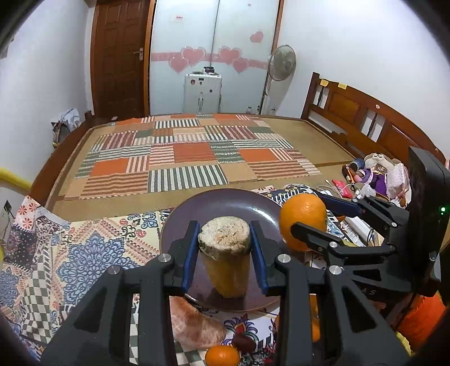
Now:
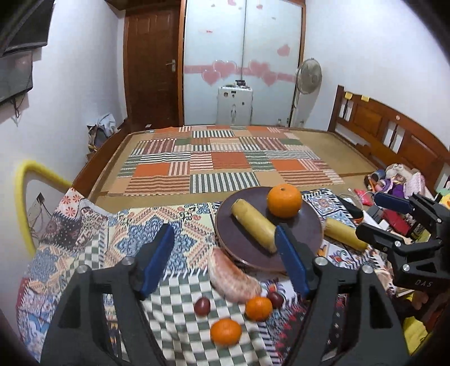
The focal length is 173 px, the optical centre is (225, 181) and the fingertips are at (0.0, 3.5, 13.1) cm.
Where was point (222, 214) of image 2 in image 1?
[170, 227]
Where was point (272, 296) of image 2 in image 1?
[239, 339]
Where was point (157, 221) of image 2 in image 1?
[97, 239]
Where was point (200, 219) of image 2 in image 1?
[145, 236]
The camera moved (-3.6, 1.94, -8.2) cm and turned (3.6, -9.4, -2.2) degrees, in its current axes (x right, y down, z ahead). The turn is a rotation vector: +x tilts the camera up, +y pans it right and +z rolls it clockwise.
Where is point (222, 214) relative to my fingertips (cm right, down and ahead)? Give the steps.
In image 1: (170, 227)
Lens distortion: too large to triangulate
Depth ≈ 30.3 cm
Right of the camera = (x - centre x) · depth / focal length = (222 - 225) · 30.3 / 173 = -0.5 cm
Down from the camera = (y - centre y) · depth / focal length = (214 - 181) · 30.3 / 173 = 5.8 cm
From the fingertips = (right, down, depth) - fingertips = (-0.5, 5.8, 30.3) - (0.0, 3.5, 13.1) = (-0.5, 2.3, 17.2) cm
Between the fingers? no
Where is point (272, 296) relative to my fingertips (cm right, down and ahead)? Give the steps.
In image 1: (239, 339)
Lens distortion: too large to triangulate
Depth ≈ 18.7 cm
Right of the camera ≈ 6.2 cm
Down from the camera ≈ 15.3 cm
From the fingertips = (right, down, depth) - fingertips = (6.2, 15.3, 18.7) - (0.0, 3.5, 13.1) = (6.2, 11.8, 5.6) cm
Between the fingers? no
